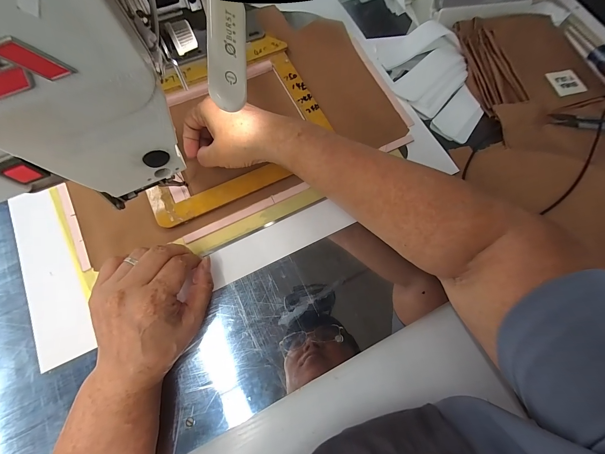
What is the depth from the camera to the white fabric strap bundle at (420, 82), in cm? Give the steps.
Opposite edges: (410, 33), (464, 143)
Actual size across the line of sight ≈ 16.8 cm
Size in pixels = √((464 - 410)² + (143 - 33)²) = 123 px
Focal length ≈ 260 px
Distance from the camera = focal length · actual size / size in pixels = 260 · 16.8 / 123 = 35.5 cm
